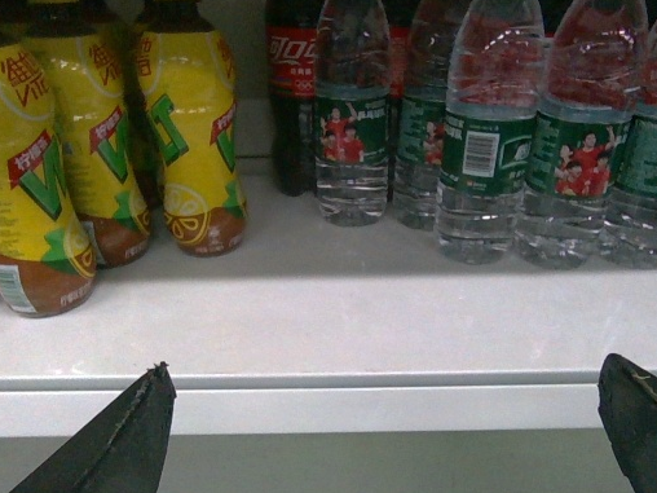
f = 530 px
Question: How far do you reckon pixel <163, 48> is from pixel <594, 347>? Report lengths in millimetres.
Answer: ~337 mm

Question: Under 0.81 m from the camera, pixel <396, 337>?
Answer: yep

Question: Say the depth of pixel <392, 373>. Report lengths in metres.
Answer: ~0.302 m

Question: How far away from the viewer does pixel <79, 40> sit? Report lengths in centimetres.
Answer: ~34.3 cm

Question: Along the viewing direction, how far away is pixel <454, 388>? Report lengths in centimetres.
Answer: ~29.6 cm

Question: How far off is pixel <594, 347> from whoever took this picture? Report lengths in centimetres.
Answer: ~31.7 cm

